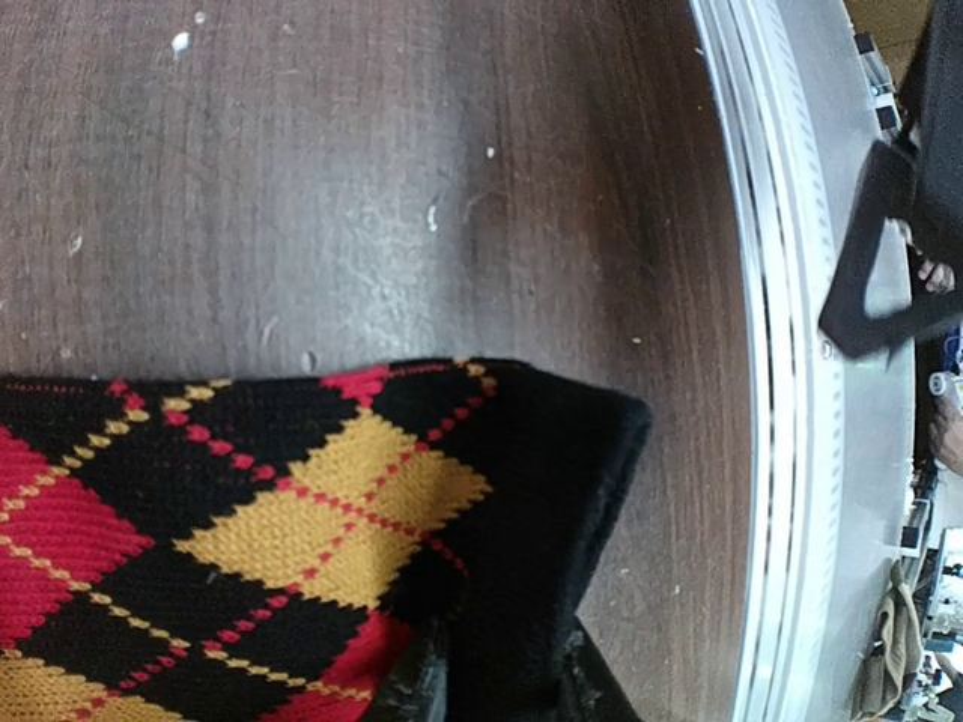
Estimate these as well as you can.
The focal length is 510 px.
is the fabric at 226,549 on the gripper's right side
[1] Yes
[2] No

[2]

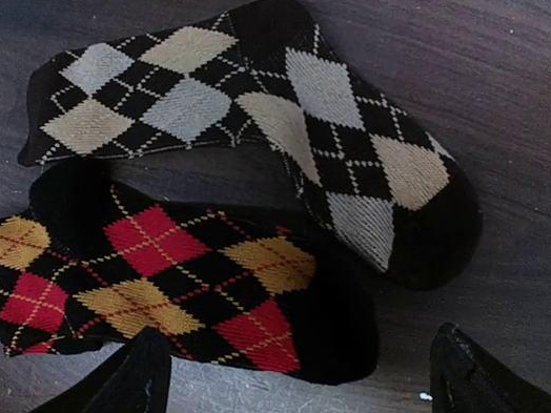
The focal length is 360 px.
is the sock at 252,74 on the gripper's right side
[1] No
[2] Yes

[1]

